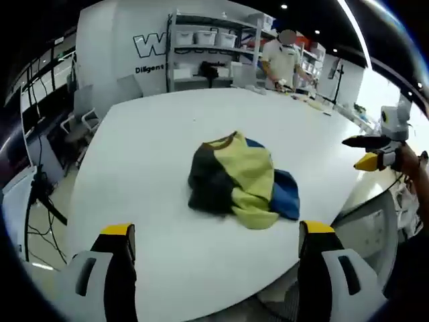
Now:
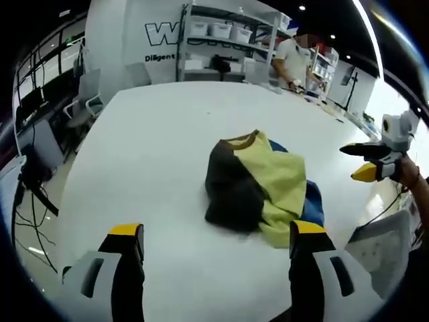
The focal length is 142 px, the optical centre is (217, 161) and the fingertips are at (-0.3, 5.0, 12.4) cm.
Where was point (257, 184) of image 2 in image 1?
[228, 175]
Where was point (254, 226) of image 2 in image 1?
[228, 210]
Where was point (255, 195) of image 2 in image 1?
[225, 184]
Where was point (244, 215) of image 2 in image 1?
[218, 201]
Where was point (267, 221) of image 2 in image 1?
[239, 204]
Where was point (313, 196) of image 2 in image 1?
[286, 184]
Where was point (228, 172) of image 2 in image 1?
[206, 168]
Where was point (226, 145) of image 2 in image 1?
[208, 147]
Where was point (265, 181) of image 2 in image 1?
[236, 172]
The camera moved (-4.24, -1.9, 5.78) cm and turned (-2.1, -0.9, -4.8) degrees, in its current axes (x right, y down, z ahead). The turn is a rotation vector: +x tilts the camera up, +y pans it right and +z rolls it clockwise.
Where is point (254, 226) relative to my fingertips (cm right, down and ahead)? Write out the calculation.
Match in image 1: (228, 210)
Lens distortion: too large to triangulate
Depth by eye: about 20.9 cm
Right of the camera: about 5.9 cm
Down from the camera: about 10.6 cm
Offset = (right, down, depth) - fingertips = (5.9, 10.6, 20.9) - (-0.3, 5.0, 12.4) = (6.2, 5.6, 8.5) cm
Between the fingers? no
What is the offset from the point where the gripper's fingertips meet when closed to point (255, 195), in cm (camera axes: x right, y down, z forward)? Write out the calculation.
Match in image 1: (225, 184)
Lens distortion: small
With the camera's turn undone = (225, 184) rotated by (2.1, 0.9, 4.8) degrees = (225, 179)
Disparity in x = 225 - 255 = -30 px
Pixels from centre = 225 - 217 = 8 px
Depth = (focal length * move right - pixels from centre * move ahead) / disparity = (142 * (-4.24) - 8 * 5.78) / (-30) = (-602.08 - 46.24) / (-30) = -648.32 / (-30) = 21.6 cm
Right of the camera: about 5.9 cm
Down from the camera: about 5.5 cm
Offset = (right, down, depth) - fingertips = (5.9, 5.5, 21.6) - (-0.3, 5.0, 12.4) = (6.2, 0.5, 9.2) cm
Between the fingers? no
